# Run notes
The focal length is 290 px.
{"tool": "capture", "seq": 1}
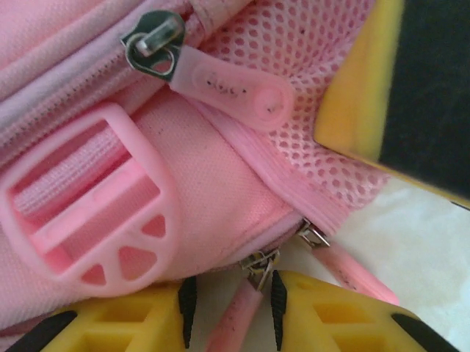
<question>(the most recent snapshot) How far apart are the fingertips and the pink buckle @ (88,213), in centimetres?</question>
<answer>5.5</answer>
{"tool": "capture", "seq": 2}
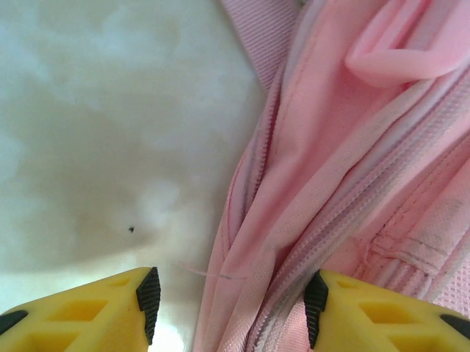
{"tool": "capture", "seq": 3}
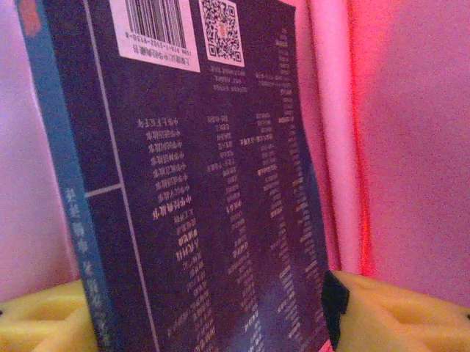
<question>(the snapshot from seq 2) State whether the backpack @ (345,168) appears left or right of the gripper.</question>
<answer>right</answer>
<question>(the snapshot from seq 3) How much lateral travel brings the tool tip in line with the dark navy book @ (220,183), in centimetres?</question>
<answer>left 0.4</answer>
